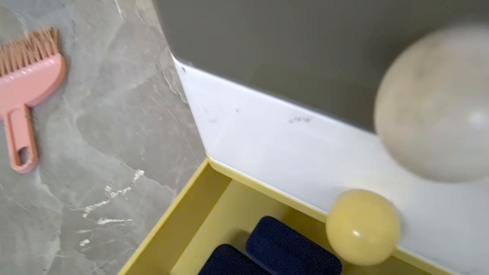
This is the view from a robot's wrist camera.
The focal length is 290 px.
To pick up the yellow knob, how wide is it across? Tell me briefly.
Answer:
0.029 meters or so.
